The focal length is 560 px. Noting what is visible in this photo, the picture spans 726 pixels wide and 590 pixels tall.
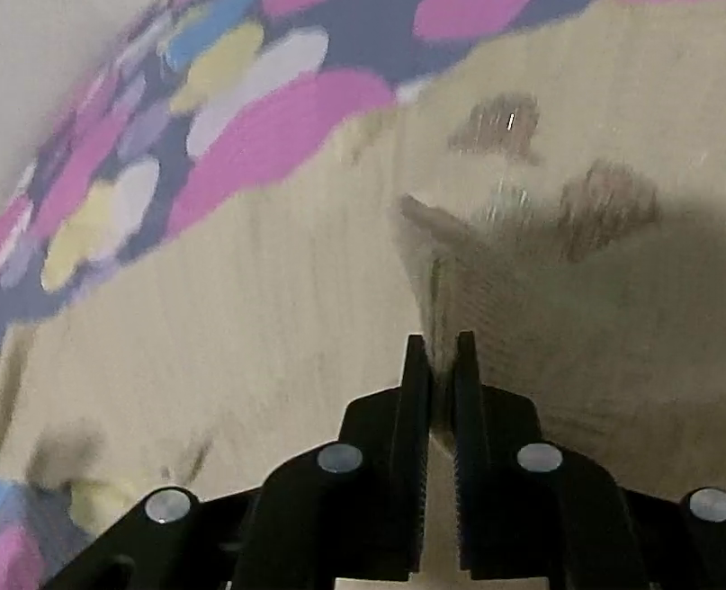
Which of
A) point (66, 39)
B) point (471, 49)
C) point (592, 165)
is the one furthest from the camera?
point (66, 39)

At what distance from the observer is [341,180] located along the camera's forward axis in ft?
0.78

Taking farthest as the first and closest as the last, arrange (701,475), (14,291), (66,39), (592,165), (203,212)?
(66,39), (14,291), (203,212), (592,165), (701,475)

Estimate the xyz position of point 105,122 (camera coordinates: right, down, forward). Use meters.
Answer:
(-0.278, -0.170, 0.522)

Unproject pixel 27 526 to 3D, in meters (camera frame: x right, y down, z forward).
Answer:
(-0.193, 0.137, 0.253)

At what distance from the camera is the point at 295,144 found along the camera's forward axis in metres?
0.28

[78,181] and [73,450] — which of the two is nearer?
[73,450]

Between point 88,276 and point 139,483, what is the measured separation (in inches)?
7.52

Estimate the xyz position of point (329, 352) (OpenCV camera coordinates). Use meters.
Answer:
(-0.012, 0.020, 0.194)

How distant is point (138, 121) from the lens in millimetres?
454

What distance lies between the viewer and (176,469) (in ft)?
0.67

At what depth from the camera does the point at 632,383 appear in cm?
13.1

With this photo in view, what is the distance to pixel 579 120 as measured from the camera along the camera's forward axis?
18.5 cm

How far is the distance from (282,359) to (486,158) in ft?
0.35

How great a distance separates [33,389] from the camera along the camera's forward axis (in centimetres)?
32.2

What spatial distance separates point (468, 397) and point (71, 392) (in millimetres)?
270

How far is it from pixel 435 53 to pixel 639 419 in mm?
210

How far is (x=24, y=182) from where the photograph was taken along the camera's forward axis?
2.262 ft

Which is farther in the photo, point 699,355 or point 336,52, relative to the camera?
point 336,52

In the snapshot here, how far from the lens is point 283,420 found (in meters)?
0.19

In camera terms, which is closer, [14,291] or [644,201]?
[644,201]

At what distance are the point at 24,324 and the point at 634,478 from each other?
401 millimetres

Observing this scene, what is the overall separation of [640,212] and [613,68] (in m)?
0.07
